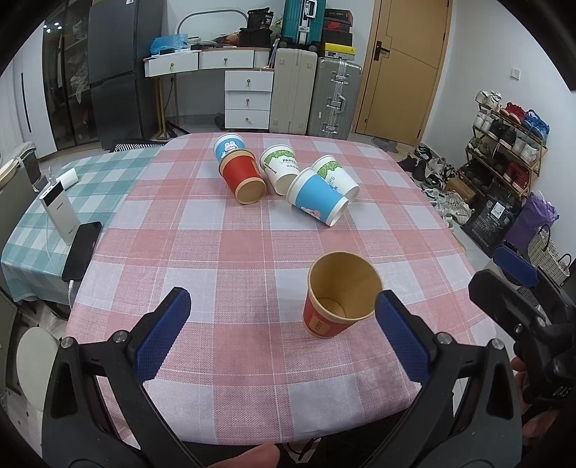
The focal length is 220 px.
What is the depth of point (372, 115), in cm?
202.8
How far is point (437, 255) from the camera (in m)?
0.340
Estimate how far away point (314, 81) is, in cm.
137.0
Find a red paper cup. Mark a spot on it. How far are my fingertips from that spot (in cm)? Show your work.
Where the fingertips would meet: at (281, 286), depth ≈ 13.1 cm
Red paper cup: at (238, 169), depth ≈ 35.9 cm
Ahead = object depth − fingertip depth = 35.9 − 13.1 = 22.8 cm
Right of the fingertips ≈ -7.2 cm
Down from the fingertips ≈ -13.3 cm
Distance = √(ahead² + right² + down²) = √(22.8² + (-7.2)² + (-13.3)²) = 27.4 cm
